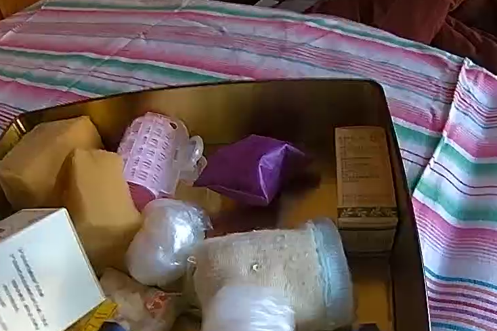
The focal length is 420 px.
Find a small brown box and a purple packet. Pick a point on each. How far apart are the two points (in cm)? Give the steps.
Small brown box: at (365, 178), depth: about 21.2 cm
Purple packet: at (254, 168), depth: about 23.0 cm
Offset across the image: about 5.9 cm
Depth offset = 23.0 - 21.2 = 1.8 cm
Total distance = sqrt(offset across the image^2 + depth offset^2) = sqrt(5.9^2 + 1.8^2) = 6.2 cm
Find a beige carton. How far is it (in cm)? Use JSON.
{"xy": [17, 293], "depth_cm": 14.9}
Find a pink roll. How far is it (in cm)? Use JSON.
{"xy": [156, 151], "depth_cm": 25.6}
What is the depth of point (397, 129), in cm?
28.0
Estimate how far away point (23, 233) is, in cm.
15.0
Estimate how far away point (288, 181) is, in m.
0.27
